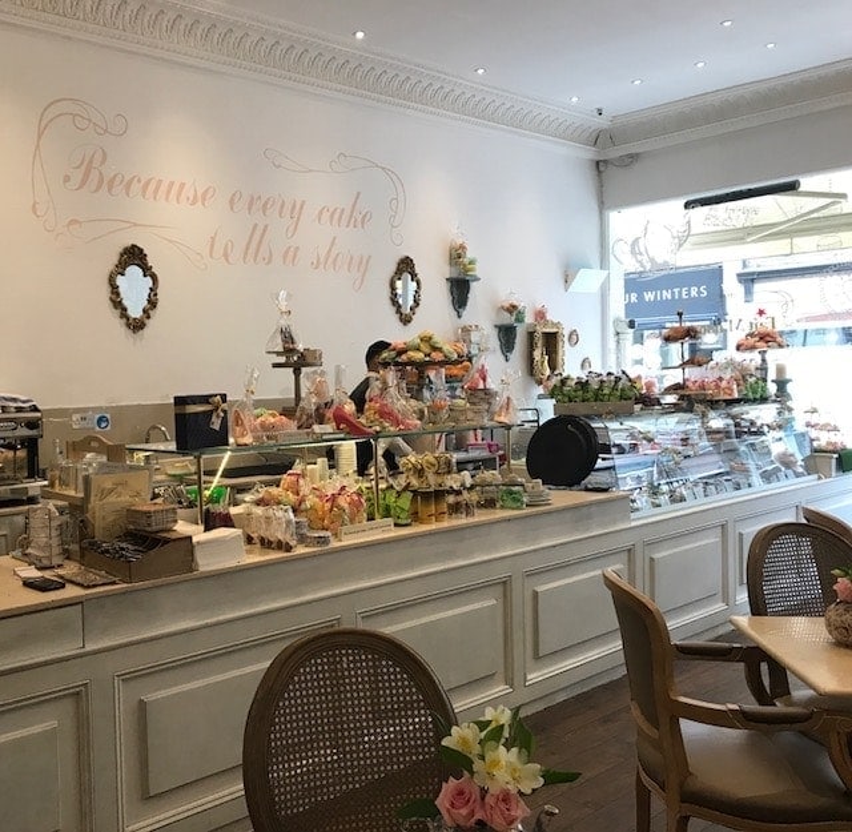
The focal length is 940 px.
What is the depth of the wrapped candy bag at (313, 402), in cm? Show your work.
Edge pixels: (322, 368), (308, 428)
Real size ≈ 25.3 cm
Apparent size = √((322 - 308)² + (428 - 368)²) = 62 px
Distance = focal length × real size / apparent size = 940 × 25.3 / 62 = 383.6 cm
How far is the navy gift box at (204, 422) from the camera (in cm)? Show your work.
Edge pixels: (199, 394), (199, 450)
Real size ≈ 19.5 cm
Apparent size = 450 - 394 = 56 px
Distance = focal length × real size / apparent size = 940 × 19.5 / 56 = 327.3 cm
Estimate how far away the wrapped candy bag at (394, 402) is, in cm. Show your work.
Edge pixels: (392, 369), (392, 431)
Real size ≈ 25.8 cm
Apparent size = 431 - 369 = 62 px
Distance = focal length × real size / apparent size = 940 × 25.8 / 62 = 391.2 cm
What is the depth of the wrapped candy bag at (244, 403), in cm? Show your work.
Edge pixels: (251, 367), (247, 445)
Real size ≈ 28.8 cm
Apparent size = √((251 - 247)² + (445 - 367)²) = 78 px
Distance = focal length × real size / apparent size = 940 × 28.8 / 78 = 347.1 cm
